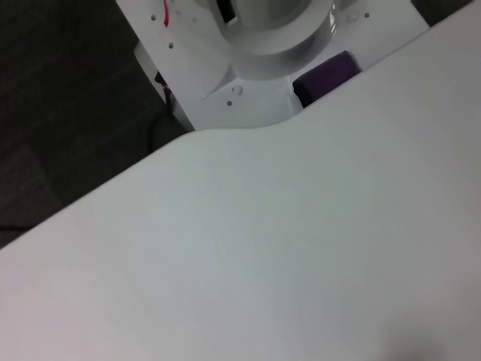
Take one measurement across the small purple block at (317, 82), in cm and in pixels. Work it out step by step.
Real size ≈ 10.1 cm
Edge pixels: (297, 95), (354, 59)
Size in the image = sqrt((354 - 297)^2 + (95 - 59)^2) = 67 px
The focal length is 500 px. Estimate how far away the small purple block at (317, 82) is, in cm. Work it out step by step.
Depth = focal length * real size / size in the image = 500 * 10.1 / 67 = 75.4 cm
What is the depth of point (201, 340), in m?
0.260
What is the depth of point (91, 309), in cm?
26.9
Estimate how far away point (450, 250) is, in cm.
25.3
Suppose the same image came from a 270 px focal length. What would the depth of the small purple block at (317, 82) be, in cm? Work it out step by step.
Depth = focal length * real size / size in the image = 270 * 10.1 / 67 = 40.7 cm
